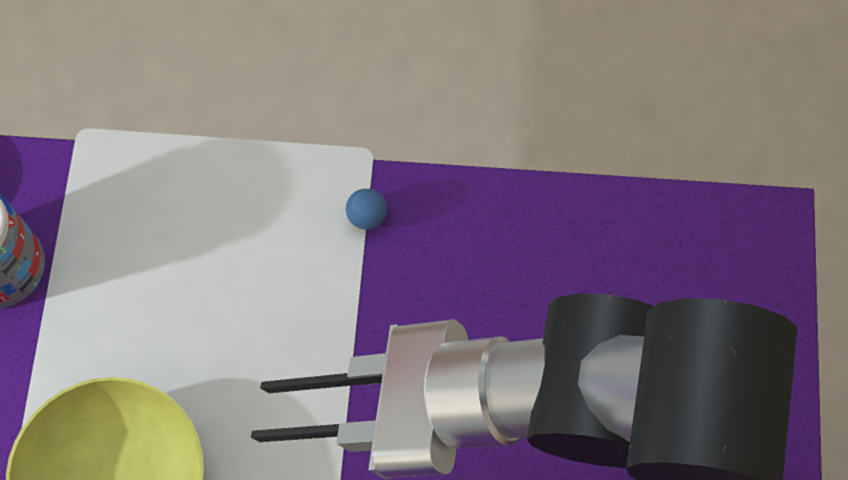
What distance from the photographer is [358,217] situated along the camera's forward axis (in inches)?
50.04

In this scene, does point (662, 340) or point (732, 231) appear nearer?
point (662, 340)

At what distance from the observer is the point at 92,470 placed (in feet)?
4.00

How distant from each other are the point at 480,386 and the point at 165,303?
19.10 inches

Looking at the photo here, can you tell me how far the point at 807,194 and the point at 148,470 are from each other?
684 mm

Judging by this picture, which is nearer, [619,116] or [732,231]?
[732,231]

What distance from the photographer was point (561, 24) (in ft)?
7.79

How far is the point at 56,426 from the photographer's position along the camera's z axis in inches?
47.65

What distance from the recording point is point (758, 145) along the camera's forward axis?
2292 millimetres

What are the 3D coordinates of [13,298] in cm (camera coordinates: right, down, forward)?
(-38.7, 5.5, 126.0)

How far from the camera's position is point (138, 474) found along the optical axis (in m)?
1.22

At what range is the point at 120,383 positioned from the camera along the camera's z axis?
1.20m

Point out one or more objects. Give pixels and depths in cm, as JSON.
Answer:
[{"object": "ball", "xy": [366, 209], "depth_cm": 126.8}]

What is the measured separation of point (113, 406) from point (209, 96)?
1184 millimetres

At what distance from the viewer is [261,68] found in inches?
92.49

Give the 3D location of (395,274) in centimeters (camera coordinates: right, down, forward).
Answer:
(-2.7, 3.3, 128.7)

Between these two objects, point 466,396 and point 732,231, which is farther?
point 732,231

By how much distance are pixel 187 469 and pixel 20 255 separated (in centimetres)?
24.8
